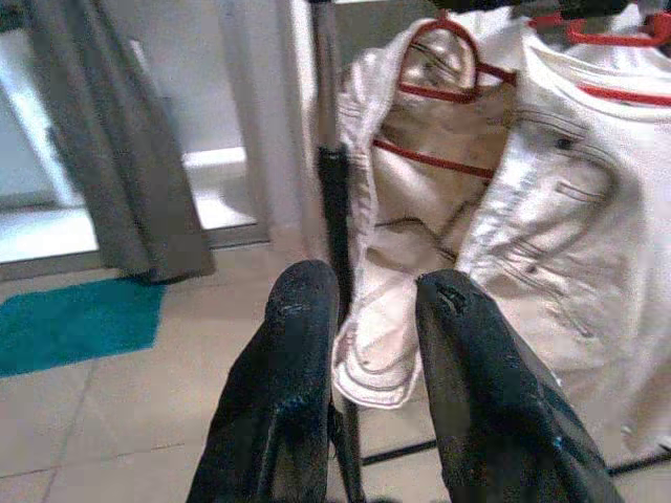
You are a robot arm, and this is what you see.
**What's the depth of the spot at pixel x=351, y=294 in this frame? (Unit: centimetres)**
About 44.9 cm.

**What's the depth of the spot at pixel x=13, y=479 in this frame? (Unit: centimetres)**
About 85.5 cm.

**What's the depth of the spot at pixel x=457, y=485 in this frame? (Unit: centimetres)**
About 7.8 cm.

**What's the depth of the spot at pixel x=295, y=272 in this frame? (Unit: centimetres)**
About 9.3 cm.

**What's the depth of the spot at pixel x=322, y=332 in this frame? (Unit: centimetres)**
About 7.5 cm.

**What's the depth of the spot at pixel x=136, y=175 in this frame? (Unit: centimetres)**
About 102.7 cm.

